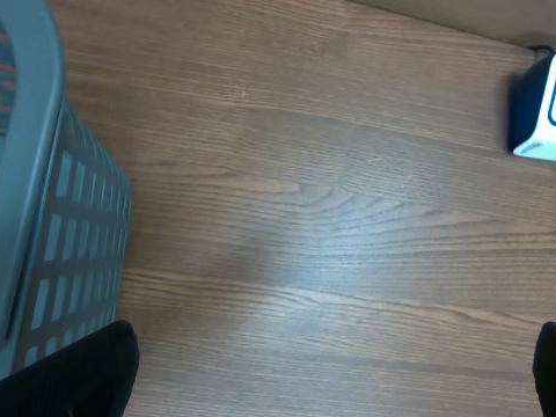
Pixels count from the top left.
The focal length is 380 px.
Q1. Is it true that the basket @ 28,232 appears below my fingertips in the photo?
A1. no

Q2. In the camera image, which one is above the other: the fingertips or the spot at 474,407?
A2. the fingertips

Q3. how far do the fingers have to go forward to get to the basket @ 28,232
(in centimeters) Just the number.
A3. 5.4

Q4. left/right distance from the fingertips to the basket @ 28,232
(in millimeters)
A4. left by 116

